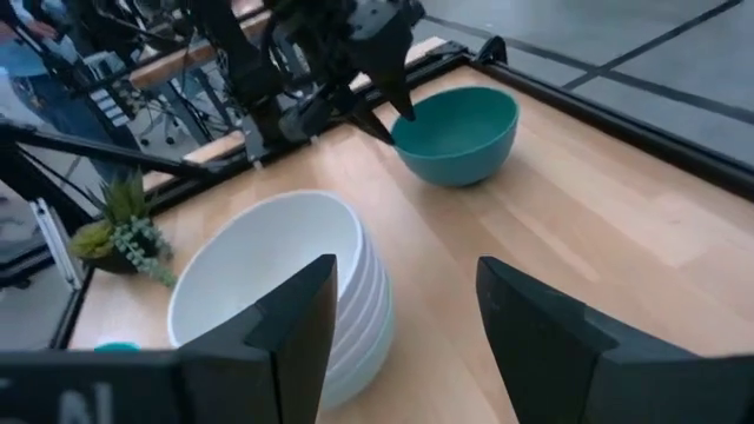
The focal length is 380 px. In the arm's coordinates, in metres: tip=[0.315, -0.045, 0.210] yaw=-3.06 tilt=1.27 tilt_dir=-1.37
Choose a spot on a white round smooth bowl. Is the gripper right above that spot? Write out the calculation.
White round smooth bowl: at (299, 225)
Spot straight below the gripper: below the image
Gap right in the image ≈ -0.116 m
Gap up in the image ≈ 0.169 m
Image right, in the arm's axes = (cos(yaw), sin(yaw)) = (cos(-3.06), sin(-3.06)) = (-0.997, -0.082)
Image up, in the arm's axes = (-sin(yaw), cos(yaw)) = (0.082, -0.997)
Move = gap right × image right + gap up × image up = -0.116 × (-0.997, -0.082) + 0.169 × (0.082, -0.997) = (0.130, -0.159) m
New position = tip + move = (0.315, -0.045) + (0.130, -0.159) = (0.445, -0.204) m
Length of the move = √(0.130² + (-0.159)²) = 0.205 m
Lined up (within 0.02 m)? 0.205 ≥ 0.02, so no
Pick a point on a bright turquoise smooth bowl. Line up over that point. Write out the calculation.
Bright turquoise smooth bowl: at (432, 139)
Spot straight below the gripper: below the image
Gap right in the image ≈ 0.005 m
Gap up in the image ≈ 0.387 m
Image right, in the arm's axes = (cos(yaw), sin(yaw)) = (cos(-3.06), sin(-3.06)) = (-0.997, -0.082)
Image up, in the arm's axes = (-sin(yaw), cos(yaw)) = (0.082, -0.997)
Move = gap right × image right + gap up × image up = 0.005 × (-0.997, -0.082) + 0.387 × (0.082, -0.997) = (0.027, -0.386) m
New position = tip + move = (0.315, -0.045) + (0.027, -0.386) = (0.342, -0.431) m
Length of the move = √(0.027² + (-0.386)²) = 0.387 m
Already lined up (within 0.02 m)? 0.387 ≥ 0.02, so no
